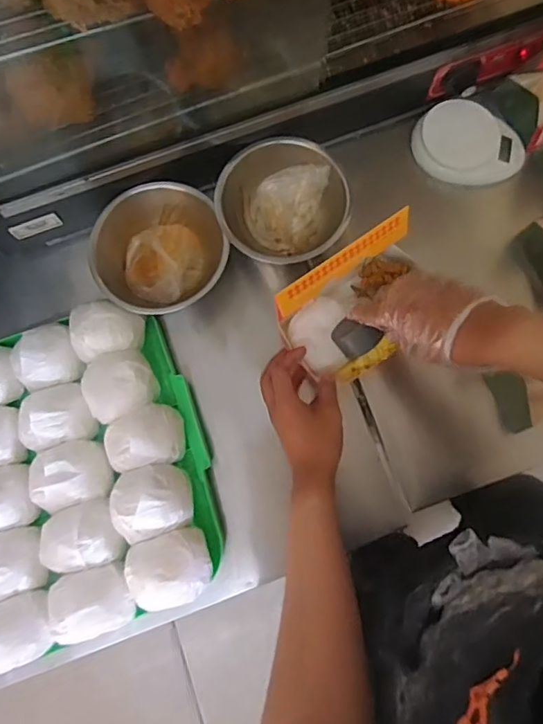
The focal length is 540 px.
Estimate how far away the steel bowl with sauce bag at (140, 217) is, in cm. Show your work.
Edges: (88, 249), (229, 249)
Real size: about 18.4 cm
Size in pixels = 229 - 88 = 141 px
Distance from the camera = focal length * real size / size in pixels = 540 * 18.4 / 141 = 70.5 cm
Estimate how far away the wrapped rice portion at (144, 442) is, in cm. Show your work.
Edges: (103, 438), (185, 438)
Real size: about 9.6 cm
Size in pixels = 185 - 103 = 82 px
Distance from the camera = focal length * real size / size in pixels = 540 * 9.6 / 82 = 63.2 cm
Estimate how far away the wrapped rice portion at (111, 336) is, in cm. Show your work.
Edges: (68, 330), (145, 330)
Real size: about 9.3 cm
Size in pixels = 145 - 68 = 77 px
Distance from the camera = focal length * real size / size in pixels = 540 * 9.3 / 77 = 65.2 cm
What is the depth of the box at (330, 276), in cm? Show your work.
Edges: (276, 314), (409, 224)
Real size: about 19.0 cm
Size in pixels = sqrt((409 - 276)^2 + (314 - 224)^2) = 161 px
Distance from the camera = focal length * real size / size in pixels = 540 * 19.0 / 161 = 63.7 cm
